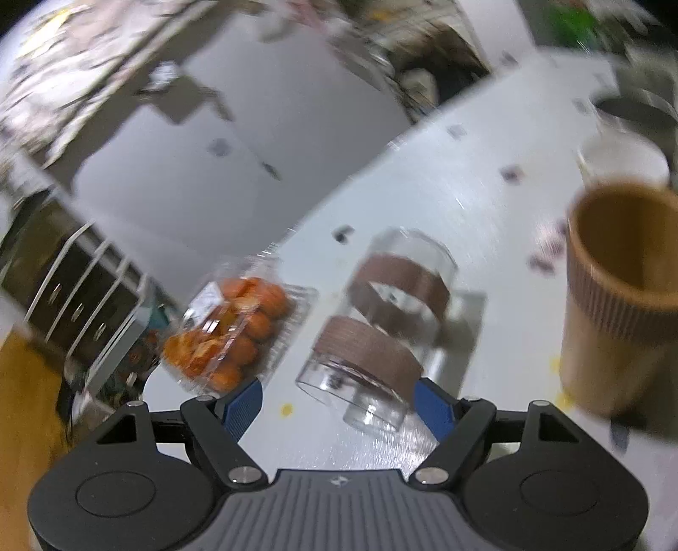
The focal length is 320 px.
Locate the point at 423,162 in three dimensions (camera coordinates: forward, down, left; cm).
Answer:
(41.4, -21.1, -12.5)

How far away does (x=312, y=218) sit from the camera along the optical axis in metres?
0.48

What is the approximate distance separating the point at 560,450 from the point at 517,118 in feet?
1.66

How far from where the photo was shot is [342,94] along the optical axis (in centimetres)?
94.4

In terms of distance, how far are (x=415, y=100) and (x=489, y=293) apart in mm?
1144

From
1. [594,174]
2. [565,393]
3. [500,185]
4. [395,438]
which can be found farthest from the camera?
[500,185]

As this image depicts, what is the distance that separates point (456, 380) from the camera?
216mm

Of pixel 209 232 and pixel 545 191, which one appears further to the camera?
pixel 209 232

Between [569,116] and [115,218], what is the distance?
1.18 metres

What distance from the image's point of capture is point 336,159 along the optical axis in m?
1.06

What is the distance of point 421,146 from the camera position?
45.0 cm

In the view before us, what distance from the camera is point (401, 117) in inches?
42.70

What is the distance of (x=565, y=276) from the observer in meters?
0.21

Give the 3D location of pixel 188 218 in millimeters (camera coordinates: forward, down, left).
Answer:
(936, -298, 493)

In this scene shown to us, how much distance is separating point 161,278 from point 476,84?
1.51m

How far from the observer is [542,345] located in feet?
0.63

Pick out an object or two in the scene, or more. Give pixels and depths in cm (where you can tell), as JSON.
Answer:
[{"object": "brown paper cup", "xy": [618, 296]}, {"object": "clear glass cup", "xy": [376, 321]}, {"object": "white table", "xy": [458, 182], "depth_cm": 34.9}]

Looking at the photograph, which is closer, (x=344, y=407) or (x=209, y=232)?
(x=344, y=407)
